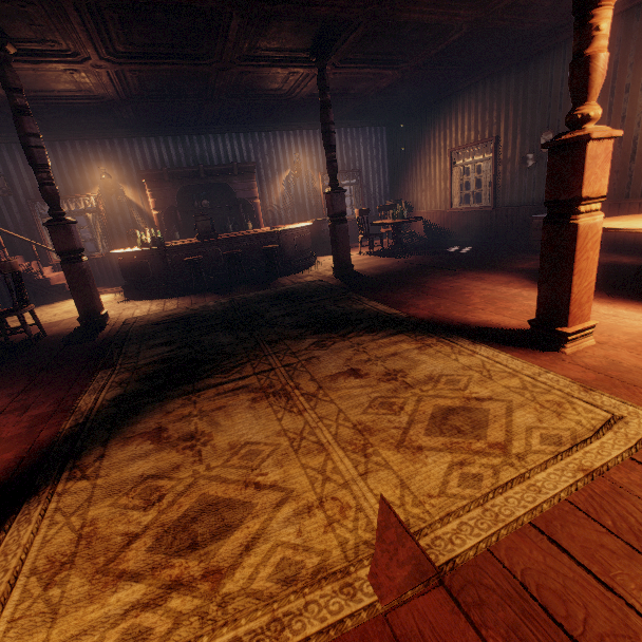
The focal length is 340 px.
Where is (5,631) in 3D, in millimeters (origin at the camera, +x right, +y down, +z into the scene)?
(-1184, 1168, 1302)

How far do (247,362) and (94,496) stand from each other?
162cm

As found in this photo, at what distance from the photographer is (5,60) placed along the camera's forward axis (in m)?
4.38

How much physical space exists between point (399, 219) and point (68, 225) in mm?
7139

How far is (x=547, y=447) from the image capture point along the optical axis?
5.96ft

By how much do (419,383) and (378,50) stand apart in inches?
254

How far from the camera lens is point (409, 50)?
6220 mm

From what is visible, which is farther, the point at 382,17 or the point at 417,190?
the point at 417,190

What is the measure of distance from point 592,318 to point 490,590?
3181 mm

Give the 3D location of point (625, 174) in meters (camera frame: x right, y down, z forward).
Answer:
(5.30, -2.55, 5.77)

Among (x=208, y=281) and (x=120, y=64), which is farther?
(x=208, y=281)

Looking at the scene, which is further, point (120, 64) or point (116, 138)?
point (116, 138)

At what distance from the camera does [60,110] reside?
279 inches

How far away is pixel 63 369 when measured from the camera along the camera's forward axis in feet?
12.8

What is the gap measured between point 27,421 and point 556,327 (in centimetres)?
448

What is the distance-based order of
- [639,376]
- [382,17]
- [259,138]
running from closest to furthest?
[639,376] < [382,17] < [259,138]

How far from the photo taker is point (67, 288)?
27.3 feet

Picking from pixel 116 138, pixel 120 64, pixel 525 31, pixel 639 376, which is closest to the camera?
pixel 639 376

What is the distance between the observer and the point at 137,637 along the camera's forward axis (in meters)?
1.22

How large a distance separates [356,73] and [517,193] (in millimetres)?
4476

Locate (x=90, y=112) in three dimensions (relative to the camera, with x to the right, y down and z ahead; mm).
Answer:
(-5056, -4580, 7415)

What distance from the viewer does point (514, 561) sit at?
4.33ft

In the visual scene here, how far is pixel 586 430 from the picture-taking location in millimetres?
1897
